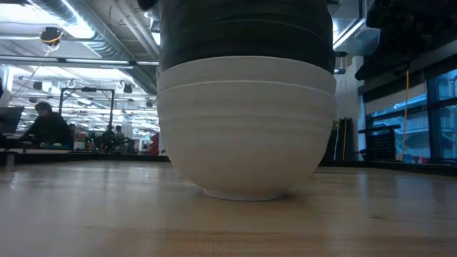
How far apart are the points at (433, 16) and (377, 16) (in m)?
0.121
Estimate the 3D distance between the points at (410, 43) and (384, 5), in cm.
8.2
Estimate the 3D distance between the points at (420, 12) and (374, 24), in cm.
13.4
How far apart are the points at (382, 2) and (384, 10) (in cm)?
1.4
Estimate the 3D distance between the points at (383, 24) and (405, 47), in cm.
9.0
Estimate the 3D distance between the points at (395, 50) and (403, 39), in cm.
2.2
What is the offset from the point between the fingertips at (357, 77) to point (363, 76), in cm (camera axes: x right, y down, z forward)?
0.4, 0.1, -1.1
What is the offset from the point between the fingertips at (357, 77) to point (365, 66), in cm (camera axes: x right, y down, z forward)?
0.7, -1.5, -1.3
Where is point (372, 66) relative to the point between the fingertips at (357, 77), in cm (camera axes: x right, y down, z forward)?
1.4, -1.3, -1.9
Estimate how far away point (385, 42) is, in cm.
36.7
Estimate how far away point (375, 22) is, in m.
0.411
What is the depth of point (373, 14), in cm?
39.6
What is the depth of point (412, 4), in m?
0.298
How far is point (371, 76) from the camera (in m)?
0.392
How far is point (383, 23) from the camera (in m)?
0.404
